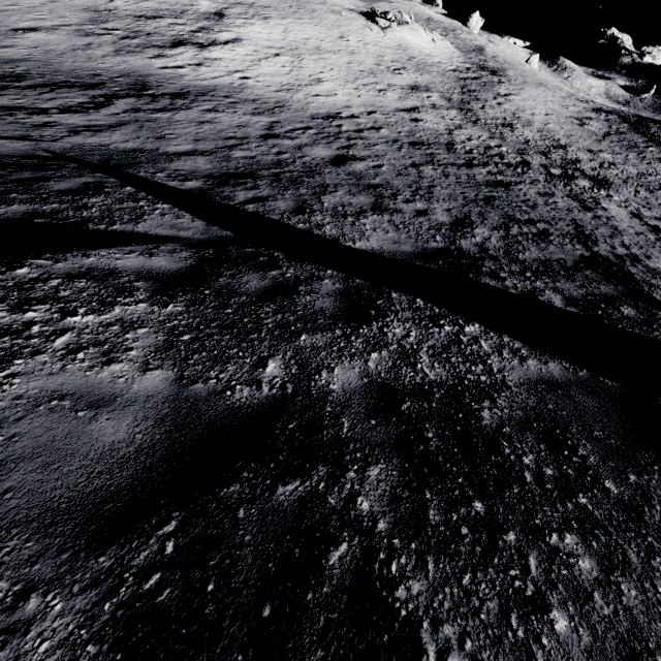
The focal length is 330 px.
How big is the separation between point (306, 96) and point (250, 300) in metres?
18.7

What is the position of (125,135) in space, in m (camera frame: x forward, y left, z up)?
(10.31, 6.40, 6.07)

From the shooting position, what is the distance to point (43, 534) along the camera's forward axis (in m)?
1.43

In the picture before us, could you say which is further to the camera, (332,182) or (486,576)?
(332,182)

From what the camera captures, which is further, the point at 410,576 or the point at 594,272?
the point at 594,272

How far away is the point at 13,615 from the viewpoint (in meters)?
1.19

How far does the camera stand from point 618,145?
75.9ft

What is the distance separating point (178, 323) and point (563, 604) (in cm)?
334

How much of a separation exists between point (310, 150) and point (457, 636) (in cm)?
1326

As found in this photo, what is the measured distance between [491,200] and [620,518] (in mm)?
10578

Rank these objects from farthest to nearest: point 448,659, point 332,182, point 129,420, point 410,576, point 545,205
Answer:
1. point 545,205
2. point 332,182
3. point 129,420
4. point 410,576
5. point 448,659

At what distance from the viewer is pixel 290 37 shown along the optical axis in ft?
80.2

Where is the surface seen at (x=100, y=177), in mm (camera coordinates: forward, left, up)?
(6895, 4794, 3199)

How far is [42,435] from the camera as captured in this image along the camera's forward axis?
1.85 meters

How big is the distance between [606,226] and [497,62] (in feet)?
145

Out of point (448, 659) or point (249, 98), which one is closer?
point (448, 659)

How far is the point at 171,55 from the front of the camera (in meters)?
18.1

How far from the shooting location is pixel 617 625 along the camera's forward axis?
5.02 ft

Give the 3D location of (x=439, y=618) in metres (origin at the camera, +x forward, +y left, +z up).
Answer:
(1.44, -0.47, -1.25)

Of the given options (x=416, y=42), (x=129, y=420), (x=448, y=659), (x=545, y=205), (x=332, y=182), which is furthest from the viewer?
(x=416, y=42)

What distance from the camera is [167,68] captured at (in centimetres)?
1677

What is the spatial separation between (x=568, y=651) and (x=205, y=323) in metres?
3.27

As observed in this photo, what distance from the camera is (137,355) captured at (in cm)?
265
